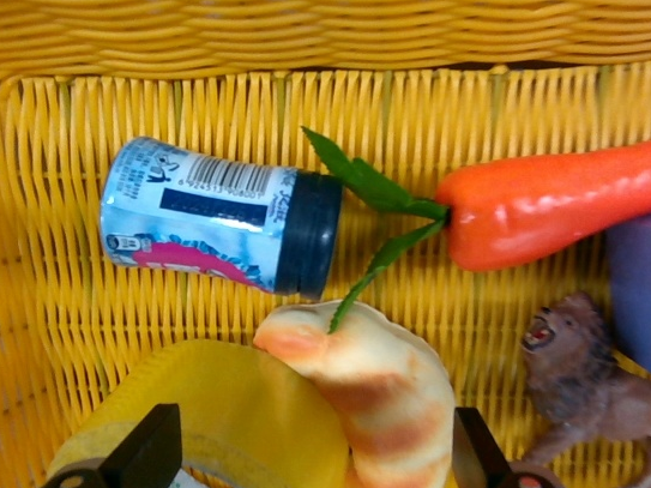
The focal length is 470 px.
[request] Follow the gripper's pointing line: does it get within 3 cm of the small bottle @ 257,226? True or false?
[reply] false
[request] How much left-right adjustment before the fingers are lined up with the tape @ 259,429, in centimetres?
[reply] Roughly 2.2 cm to the left.
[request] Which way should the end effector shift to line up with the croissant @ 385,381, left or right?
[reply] Confirmed: right.
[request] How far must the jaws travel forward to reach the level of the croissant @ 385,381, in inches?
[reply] Looks like 0.7 in.
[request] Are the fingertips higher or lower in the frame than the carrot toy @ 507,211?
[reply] The fingertips are lower in the frame.
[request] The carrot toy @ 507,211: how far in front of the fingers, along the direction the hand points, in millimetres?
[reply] Approx. 10 mm.
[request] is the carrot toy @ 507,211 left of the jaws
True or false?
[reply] false
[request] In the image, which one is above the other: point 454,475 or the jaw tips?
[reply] In the image, the jaw tips are above point 454,475.
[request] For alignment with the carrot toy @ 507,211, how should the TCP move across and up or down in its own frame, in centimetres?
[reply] The gripper should go 6.7 cm to the right and 7.2 cm up.
